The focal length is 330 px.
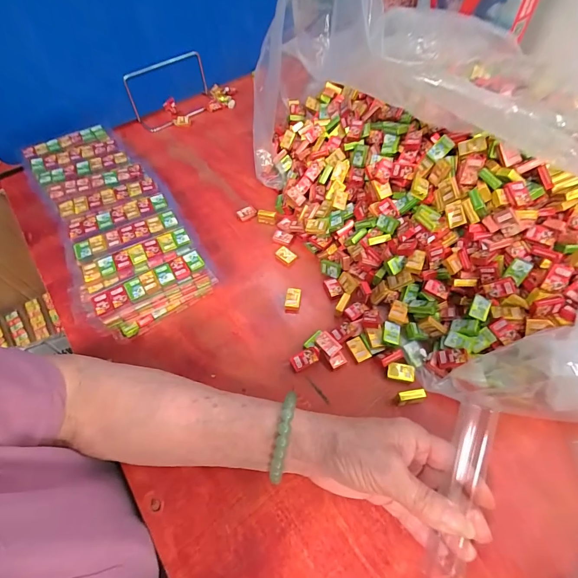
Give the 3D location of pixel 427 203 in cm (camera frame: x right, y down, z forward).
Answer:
(15.3, -9.4, 36.4)

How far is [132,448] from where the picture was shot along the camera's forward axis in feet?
0.877

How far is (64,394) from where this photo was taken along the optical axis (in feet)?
0.849

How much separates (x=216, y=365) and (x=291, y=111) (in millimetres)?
418

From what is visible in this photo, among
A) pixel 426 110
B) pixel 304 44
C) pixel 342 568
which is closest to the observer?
pixel 342 568

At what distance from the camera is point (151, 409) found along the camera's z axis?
0.259 meters

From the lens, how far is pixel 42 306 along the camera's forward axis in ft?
2.508

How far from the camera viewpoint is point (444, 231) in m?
0.353

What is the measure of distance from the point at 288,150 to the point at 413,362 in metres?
0.348

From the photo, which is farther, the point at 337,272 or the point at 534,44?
the point at 534,44

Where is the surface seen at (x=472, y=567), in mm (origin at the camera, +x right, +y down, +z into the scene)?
(140, 212, 251)

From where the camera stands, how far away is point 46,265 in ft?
1.411

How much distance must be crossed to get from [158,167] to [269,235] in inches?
9.61

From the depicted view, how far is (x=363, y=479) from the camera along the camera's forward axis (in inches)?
8.86

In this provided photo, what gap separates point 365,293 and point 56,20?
59.0 cm

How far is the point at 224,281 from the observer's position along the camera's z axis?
1.329ft

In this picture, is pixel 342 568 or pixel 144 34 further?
pixel 144 34

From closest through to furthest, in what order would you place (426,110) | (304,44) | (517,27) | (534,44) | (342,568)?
1. (342,568)
2. (426,110)
3. (304,44)
4. (517,27)
5. (534,44)

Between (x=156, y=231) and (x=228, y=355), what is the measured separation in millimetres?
177

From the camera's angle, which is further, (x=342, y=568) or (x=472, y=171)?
(x=472, y=171)

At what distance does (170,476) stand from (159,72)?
2.042 ft

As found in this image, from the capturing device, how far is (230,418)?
0.857 feet

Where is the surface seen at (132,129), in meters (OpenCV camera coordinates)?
(-0.286, -0.292, 0.604)
